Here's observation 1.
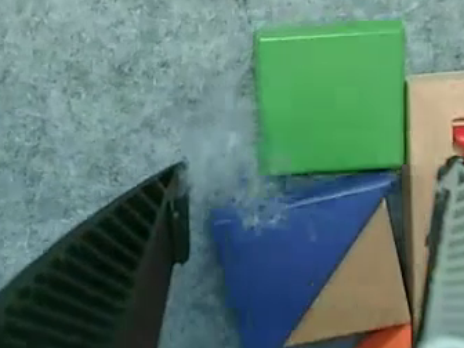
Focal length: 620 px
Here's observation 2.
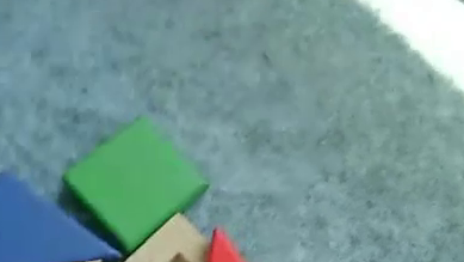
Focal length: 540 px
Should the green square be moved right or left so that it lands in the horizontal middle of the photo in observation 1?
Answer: Left
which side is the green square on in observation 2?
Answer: Left
